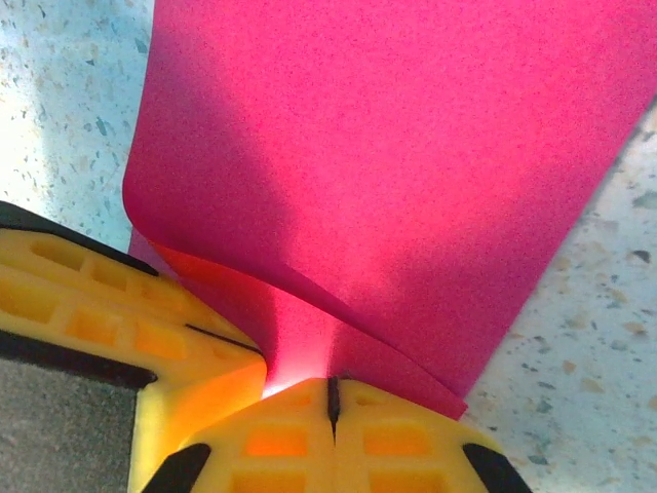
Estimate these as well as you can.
Operator: Could you estimate how far the spot at pixel 277,218 is from the camera? Round it.
Robot: Roughly 0.09m
Operator: Could you estimate how far the spot at pixel 322,58 is from the camera? Round it.
Robot: Roughly 0.07m
Operator: Could you estimate how far the spot at pixel 229,351 is from the camera? Round it.
Robot: Roughly 0.09m
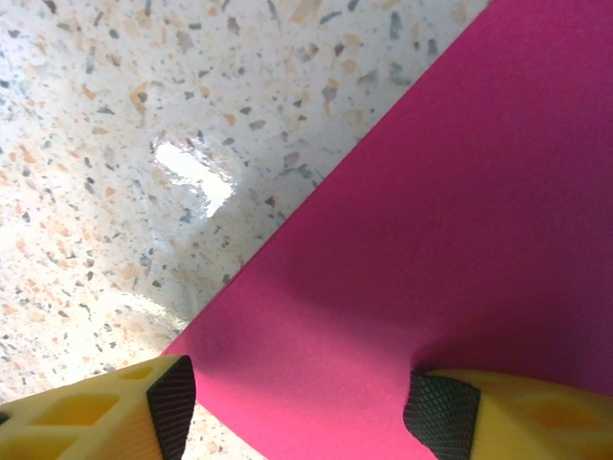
Operator: Could you estimate how far the spot at pixel 436,71 is from the camera? Round it.
Robot: Roughly 0.06m
Operator: Could you estimate how far the spot at pixel 343,171 is from the camera? Round it.
Robot: Roughly 0.07m
Operator: Could you estimate how far the spot at pixel 265,157 is from the camera? Round it.
Robot: Roughly 0.07m
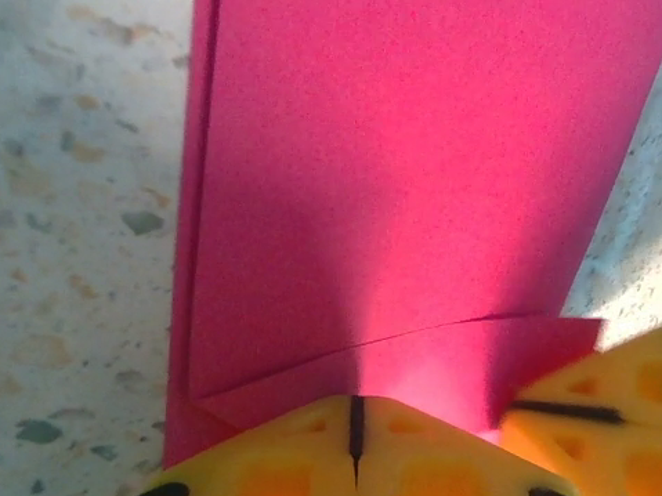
Operator: Could you estimate how far the spot at pixel 626,241 is from the camera? Round it.
Robot: Roughly 0.14m
Operator: Could you estimate how far the spot at pixel 314,482 is from the camera? Round it.
Robot: Roughly 0.07m
Operator: Could you estimate how far the spot at pixel 136,310 is from the camera? Round it.
Robot: Roughly 0.06m
